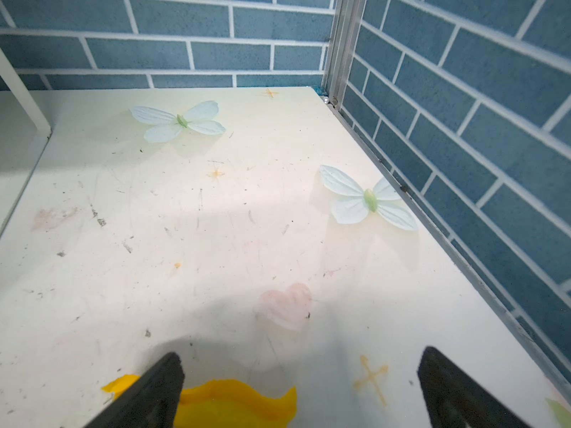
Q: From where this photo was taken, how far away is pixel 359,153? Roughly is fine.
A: Pixel 359,153 sits about 31cm away.
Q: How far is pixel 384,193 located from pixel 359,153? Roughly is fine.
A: That's roughly 7cm.
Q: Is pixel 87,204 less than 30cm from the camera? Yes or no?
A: yes
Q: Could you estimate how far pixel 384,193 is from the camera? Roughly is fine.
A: Somewhere near 26cm.
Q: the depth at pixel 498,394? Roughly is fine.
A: The camera is 15cm from pixel 498,394.
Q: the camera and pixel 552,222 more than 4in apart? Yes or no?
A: yes
